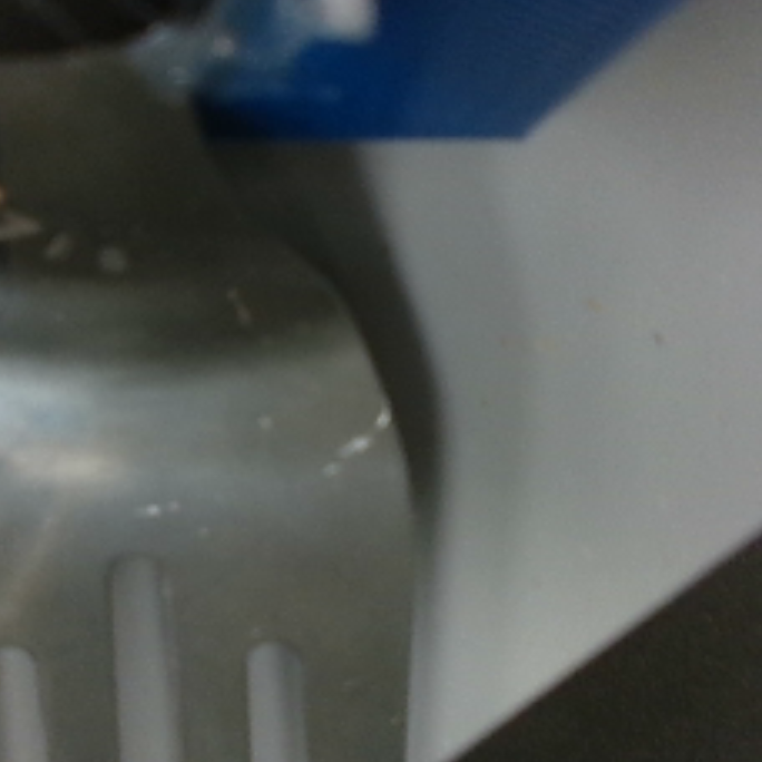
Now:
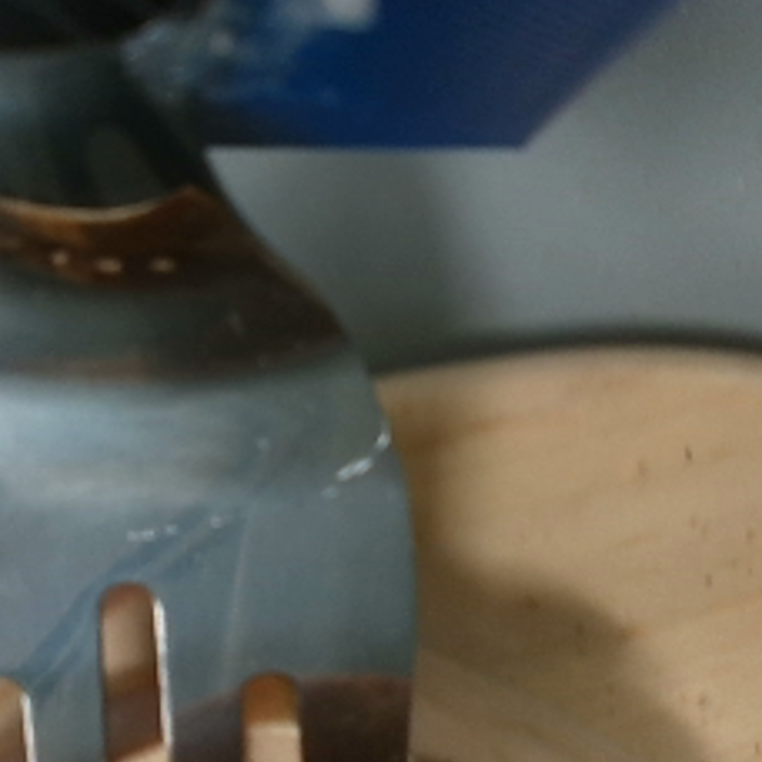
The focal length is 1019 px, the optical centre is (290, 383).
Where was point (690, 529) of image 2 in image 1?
out of view
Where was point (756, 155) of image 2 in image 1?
out of view
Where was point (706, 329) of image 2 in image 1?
out of view
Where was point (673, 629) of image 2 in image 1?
out of view
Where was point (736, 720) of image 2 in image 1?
out of view
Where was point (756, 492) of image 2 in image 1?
out of view
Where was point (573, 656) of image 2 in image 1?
out of view
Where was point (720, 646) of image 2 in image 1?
out of view
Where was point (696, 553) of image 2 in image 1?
out of view
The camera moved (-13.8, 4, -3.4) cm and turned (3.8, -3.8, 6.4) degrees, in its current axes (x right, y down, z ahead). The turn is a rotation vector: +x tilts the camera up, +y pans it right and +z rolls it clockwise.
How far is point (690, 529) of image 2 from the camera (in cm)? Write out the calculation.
Match in image 1: out of view, so can't triangulate
Depth ≈ 11.5 cm
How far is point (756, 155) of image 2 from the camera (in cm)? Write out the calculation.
Match in image 1: out of view, so can't triangulate
Depth ≈ 11.9 cm
